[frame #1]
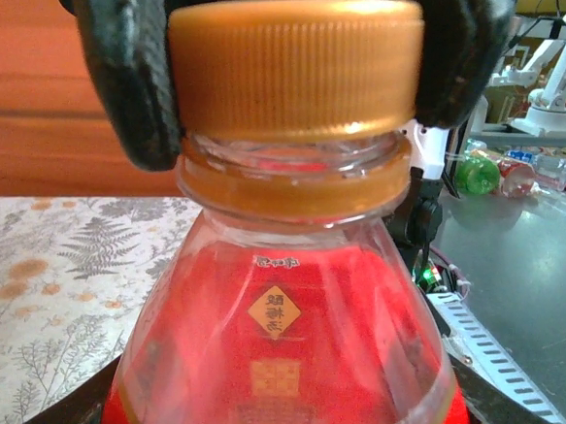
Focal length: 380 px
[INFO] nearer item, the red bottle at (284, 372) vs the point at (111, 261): the red bottle at (284, 372)
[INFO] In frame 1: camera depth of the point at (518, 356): 37 centimetres
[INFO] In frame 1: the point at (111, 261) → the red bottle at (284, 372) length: 46 centimetres
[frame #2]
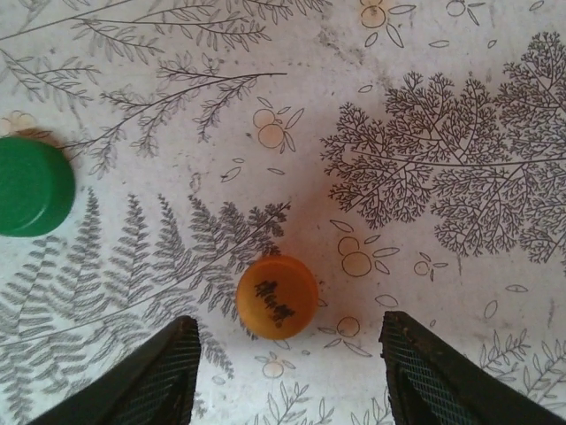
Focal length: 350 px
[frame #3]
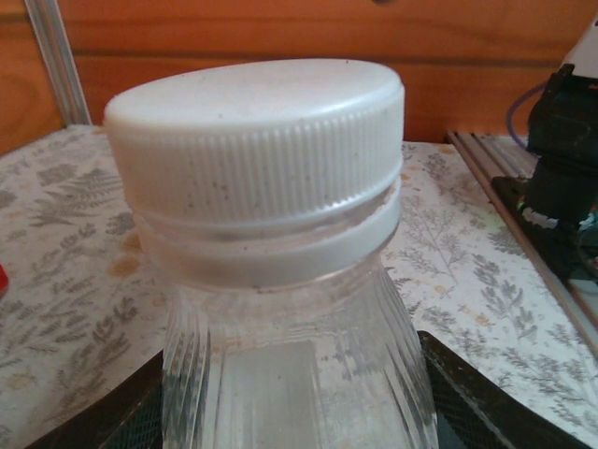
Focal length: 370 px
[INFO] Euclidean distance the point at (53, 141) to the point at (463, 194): 66 centimetres
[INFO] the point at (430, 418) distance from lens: 8 centimetres
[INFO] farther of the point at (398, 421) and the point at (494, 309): the point at (494, 309)
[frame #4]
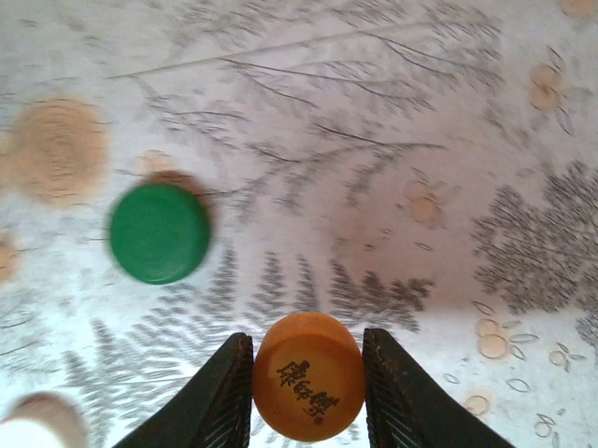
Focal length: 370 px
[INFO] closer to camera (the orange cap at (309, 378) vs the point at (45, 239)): the orange cap at (309, 378)
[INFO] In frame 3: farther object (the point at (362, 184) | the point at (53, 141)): the point at (53, 141)
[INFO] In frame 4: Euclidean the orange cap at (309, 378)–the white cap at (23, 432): 14 centimetres
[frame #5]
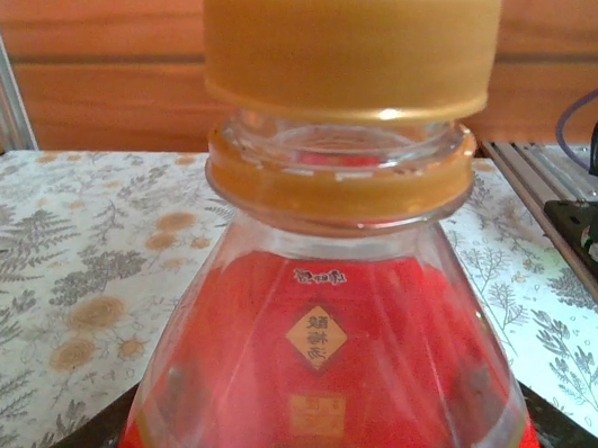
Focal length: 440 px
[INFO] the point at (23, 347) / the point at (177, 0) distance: 48 centimetres
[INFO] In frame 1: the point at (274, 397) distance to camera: 6 centimetres
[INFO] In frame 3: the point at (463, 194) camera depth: 46 centimetres
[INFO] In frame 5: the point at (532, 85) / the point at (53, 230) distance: 63 centimetres
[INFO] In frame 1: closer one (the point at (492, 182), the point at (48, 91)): the point at (48, 91)
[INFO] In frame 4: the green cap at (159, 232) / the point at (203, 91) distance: 6 centimetres
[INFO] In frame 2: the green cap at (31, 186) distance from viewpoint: 13 centimetres
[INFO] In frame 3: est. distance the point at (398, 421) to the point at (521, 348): 24 centimetres
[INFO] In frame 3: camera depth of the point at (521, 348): 26 centimetres
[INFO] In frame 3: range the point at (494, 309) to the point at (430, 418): 25 centimetres
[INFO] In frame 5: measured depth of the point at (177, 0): 60 centimetres
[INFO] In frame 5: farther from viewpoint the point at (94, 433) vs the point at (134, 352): the point at (134, 352)
